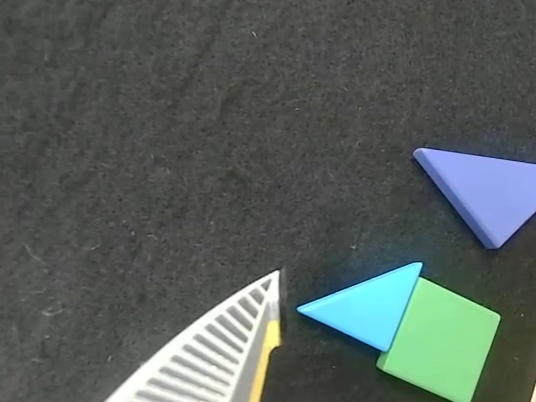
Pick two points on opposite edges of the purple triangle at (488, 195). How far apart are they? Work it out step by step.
True size ≈ 3.2 cm
Edge pixels: (482, 244), (494, 158)
Size in the image = √((494 − 482)² + (244 − 158)²) = 87 px
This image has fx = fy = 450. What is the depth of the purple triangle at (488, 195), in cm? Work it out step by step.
Distance = focal length × true size ÷ size in the image = 450 × 3.2 ÷ 87 = 16.6 cm
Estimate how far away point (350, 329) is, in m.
0.152
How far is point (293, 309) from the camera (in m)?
0.157
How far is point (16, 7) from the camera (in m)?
0.149
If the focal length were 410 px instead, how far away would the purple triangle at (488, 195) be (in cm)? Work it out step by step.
Distance = focal length × true size ÷ size in the image = 410 × 3.2 ÷ 87 = 15.1 cm
